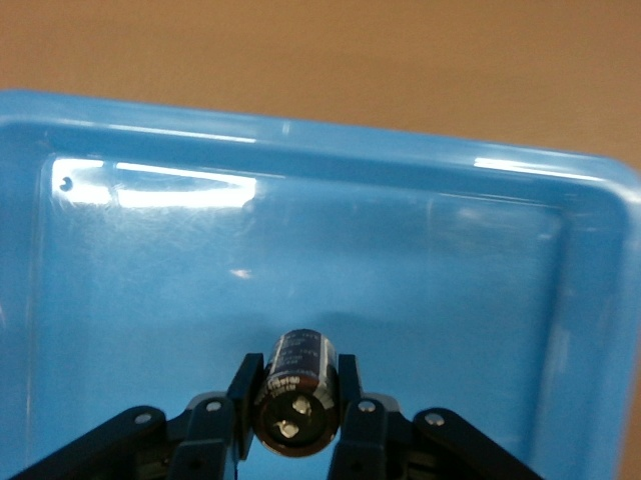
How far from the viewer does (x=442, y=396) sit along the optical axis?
0.219m

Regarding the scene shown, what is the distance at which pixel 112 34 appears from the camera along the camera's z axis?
193 mm

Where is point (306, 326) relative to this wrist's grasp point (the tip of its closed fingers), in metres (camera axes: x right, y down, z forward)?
(0.001, -0.017, 0.047)

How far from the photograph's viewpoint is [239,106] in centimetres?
19.9

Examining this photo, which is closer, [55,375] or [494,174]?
[494,174]

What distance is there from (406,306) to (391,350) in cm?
2.6

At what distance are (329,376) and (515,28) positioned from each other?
19.8 centimetres

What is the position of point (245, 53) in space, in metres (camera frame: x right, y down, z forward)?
(-0.040, -0.097, 0.197)

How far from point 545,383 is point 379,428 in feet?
0.527

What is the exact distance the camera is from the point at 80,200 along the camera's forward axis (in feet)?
0.653

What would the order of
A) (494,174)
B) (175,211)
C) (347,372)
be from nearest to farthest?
(347,372) → (494,174) → (175,211)

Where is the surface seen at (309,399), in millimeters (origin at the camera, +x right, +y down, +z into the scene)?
(-4, 51, 127)

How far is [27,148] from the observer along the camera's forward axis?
0.183 metres

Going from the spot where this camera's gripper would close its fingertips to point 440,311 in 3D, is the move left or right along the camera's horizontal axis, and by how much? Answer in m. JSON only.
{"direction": "right", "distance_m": 0.075}

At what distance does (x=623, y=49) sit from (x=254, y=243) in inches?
8.69

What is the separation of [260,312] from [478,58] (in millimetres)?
177

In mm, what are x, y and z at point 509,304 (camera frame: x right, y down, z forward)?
(103, 34, 215)

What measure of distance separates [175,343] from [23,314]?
7.8 centimetres

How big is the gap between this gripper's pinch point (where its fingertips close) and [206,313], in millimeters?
73

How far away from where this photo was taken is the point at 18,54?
192mm

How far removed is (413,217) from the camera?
20.8cm

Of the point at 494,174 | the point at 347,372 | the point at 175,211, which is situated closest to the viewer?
the point at 347,372

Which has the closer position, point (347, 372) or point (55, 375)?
point (347, 372)

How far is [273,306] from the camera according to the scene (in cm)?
21.0

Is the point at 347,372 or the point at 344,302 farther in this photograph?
the point at 344,302

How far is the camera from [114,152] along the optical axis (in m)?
0.191

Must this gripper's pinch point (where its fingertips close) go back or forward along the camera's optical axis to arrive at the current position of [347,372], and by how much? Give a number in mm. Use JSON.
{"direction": "back", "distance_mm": 20}
